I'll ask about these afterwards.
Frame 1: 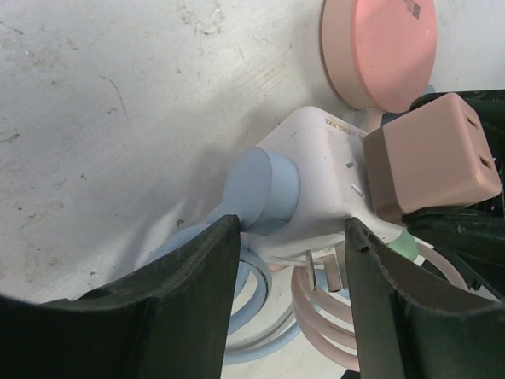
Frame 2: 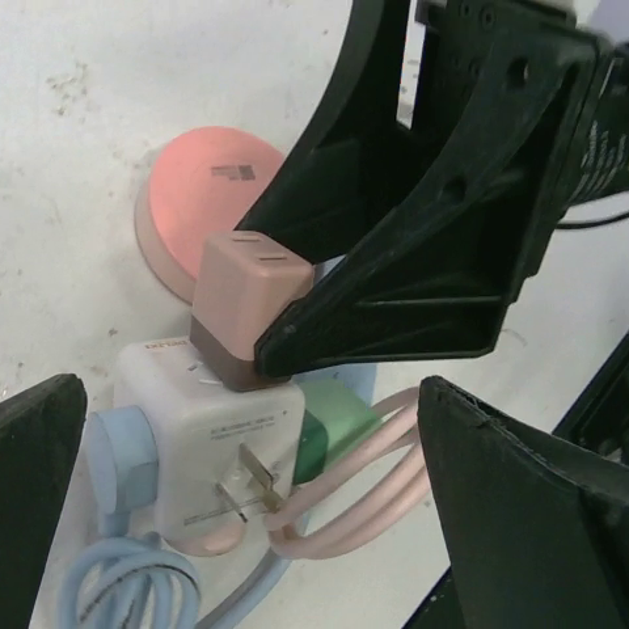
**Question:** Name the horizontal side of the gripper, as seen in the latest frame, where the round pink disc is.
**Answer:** Left

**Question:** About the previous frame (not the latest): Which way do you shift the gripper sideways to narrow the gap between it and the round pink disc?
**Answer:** Right

